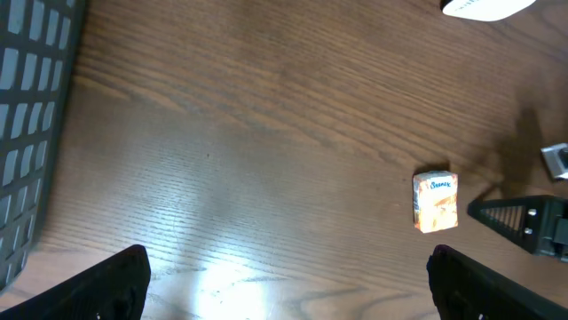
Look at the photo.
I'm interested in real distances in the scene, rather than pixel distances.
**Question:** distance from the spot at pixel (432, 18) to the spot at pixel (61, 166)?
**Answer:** Best guess: 46cm.

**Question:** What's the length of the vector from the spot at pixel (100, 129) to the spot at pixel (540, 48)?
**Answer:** Just about 57cm.

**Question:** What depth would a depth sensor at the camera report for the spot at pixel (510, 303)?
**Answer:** Close to 6cm.

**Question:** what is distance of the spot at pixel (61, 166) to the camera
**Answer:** Approximately 30cm.

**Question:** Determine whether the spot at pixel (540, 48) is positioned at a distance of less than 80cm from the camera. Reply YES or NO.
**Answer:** YES.

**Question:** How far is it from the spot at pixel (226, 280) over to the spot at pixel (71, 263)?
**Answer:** Approximately 18cm.

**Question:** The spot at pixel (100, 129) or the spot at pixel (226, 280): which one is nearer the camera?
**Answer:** The spot at pixel (100, 129), I think.

